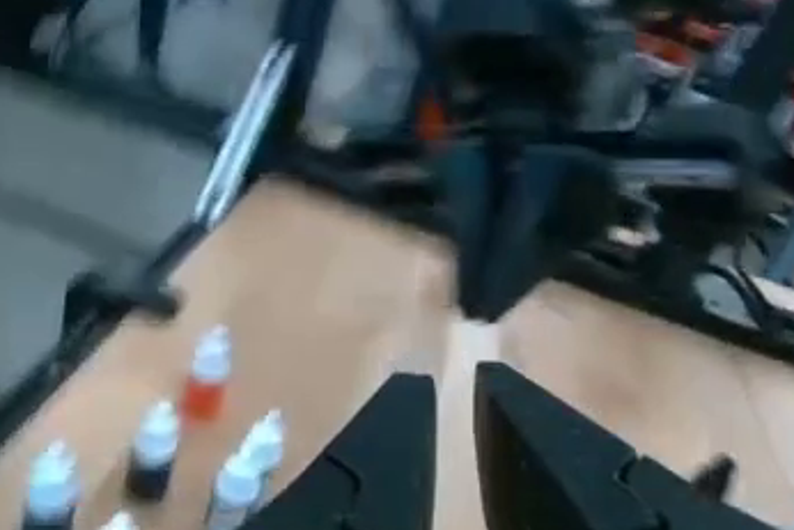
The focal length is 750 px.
Are the jaws located right of the small white-capped bottle at x=157, y=441 in this frame? Return JSON.

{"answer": true}

Relative to the small orange bottle at x=203, y=400, is the gripper positioned on the left or the right in this image? Return JSON.

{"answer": "right"}

moving the gripper 10 cm forward: do the fingertips end up past the small orange bottle at x=203, y=400? Return JSON.

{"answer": false}

Should the gripper be moved down or up in the picture so that it moves toward the small white-capped bottle at x=157, y=441? Return JSON.

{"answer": "down"}

